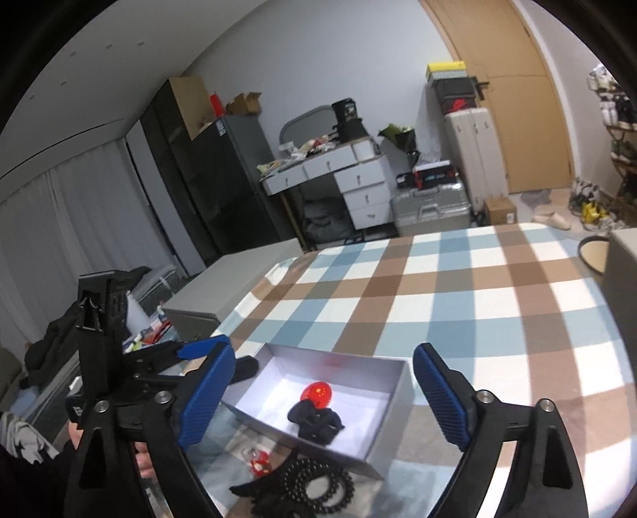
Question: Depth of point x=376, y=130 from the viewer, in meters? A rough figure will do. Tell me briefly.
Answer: 1.7 m or so.

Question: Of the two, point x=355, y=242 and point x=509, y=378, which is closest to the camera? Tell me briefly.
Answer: Point x=509, y=378, it seems.

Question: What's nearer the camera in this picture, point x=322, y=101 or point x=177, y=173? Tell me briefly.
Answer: Going with point x=322, y=101.

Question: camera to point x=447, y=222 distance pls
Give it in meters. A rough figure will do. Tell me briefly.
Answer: 1.3 m, roughly.

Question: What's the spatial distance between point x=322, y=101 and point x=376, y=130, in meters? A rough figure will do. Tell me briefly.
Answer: Approximately 0.5 m.

